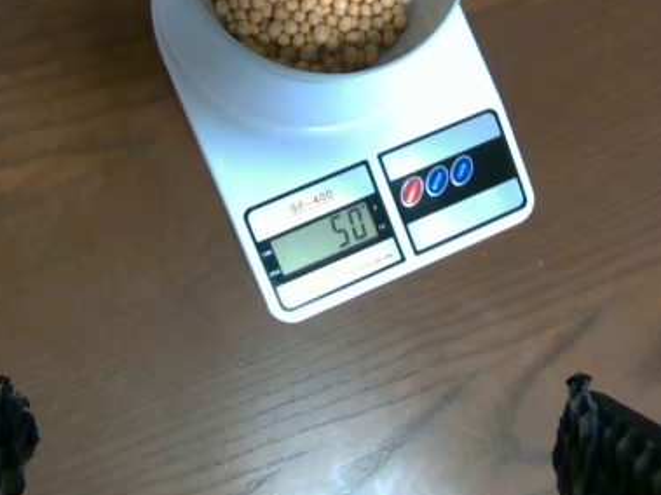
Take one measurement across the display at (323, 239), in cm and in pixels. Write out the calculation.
Actual span ≈ 5.1 cm
Edges: (278, 258), (372, 219)
Span in pixels = √((372 - 278)² + (258 - 219)²) = 102 px
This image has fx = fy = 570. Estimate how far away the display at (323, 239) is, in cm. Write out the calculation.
Distance from the camera = focal length · actual span / span in pixels = 570 · 5.1 / 102 = 28.5 cm
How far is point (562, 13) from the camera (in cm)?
32.5
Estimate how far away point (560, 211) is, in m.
0.317
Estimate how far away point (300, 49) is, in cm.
25.6
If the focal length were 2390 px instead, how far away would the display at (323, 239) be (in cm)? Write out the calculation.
Distance from the camera = focal length · actual span / span in pixels = 2390 · 5.1 / 102 = 119.5 cm
